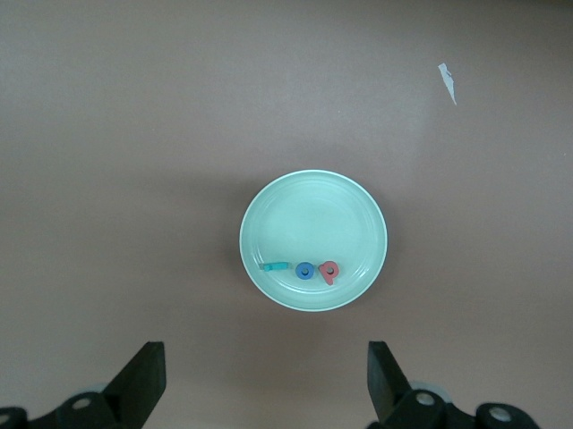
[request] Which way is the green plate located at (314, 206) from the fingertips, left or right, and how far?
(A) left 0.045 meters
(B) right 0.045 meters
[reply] B
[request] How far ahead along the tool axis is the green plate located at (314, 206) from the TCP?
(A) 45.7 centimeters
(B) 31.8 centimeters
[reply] B
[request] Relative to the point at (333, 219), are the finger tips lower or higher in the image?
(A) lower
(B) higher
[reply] A
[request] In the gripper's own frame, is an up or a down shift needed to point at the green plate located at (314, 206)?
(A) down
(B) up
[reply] B
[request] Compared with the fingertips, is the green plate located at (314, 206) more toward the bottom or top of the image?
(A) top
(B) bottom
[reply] A
